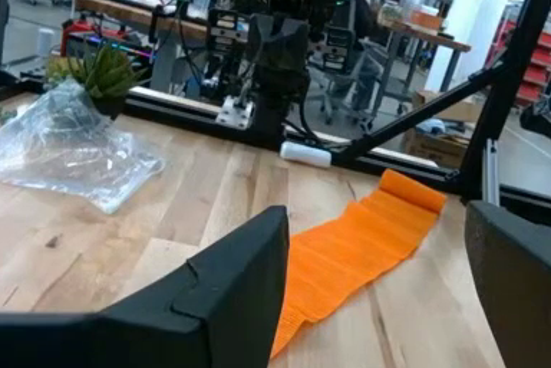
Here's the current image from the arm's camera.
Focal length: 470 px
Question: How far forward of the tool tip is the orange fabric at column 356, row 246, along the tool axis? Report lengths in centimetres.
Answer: 36.7

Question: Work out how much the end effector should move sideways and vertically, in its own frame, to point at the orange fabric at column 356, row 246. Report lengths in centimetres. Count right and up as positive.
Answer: (0.8, -23.8)

